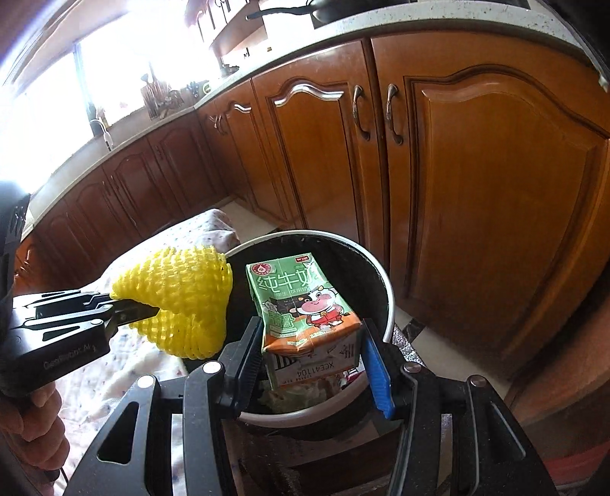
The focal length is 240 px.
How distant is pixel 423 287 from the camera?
530 millimetres

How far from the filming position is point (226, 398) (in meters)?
0.065

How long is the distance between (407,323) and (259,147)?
79.4cm

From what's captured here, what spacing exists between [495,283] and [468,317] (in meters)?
0.135

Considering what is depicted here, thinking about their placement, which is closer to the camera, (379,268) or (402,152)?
(379,268)

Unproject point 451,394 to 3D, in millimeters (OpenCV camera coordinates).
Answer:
(50, 47, 62)

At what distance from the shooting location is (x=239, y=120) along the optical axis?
782 mm

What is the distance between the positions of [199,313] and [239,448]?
0.139m

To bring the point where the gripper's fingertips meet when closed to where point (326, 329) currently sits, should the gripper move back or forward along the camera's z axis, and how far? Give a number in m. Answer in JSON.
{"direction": "back", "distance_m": 0.027}

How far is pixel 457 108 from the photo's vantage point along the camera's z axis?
0.232 metres

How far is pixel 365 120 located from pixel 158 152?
53.88 inches

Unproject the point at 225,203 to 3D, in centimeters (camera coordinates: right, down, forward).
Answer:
(-60.1, -41.5, 156.2)

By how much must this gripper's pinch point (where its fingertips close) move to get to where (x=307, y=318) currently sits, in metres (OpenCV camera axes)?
(-0.003, -0.009, -0.018)

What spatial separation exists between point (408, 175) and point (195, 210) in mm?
1472

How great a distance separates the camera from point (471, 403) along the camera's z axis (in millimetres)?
53

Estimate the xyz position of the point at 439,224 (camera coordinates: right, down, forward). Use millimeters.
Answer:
(244, -70, 395)

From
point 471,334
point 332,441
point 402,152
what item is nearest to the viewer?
point 332,441

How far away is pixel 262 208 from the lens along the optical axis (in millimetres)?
1148

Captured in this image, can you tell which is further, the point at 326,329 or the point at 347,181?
the point at 347,181

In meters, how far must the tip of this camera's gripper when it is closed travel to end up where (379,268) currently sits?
0.098

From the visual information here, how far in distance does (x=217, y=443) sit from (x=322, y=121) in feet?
1.834

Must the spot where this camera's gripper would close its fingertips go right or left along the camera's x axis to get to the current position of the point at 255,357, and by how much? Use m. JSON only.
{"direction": "left", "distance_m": 0.024}

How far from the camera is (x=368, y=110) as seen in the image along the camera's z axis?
13.96 inches

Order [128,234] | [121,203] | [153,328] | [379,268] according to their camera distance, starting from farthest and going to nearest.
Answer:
1. [128,234]
2. [121,203]
3. [379,268]
4. [153,328]

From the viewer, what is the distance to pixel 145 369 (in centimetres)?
18.7

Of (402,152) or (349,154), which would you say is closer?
(402,152)

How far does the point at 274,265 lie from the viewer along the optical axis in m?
0.152
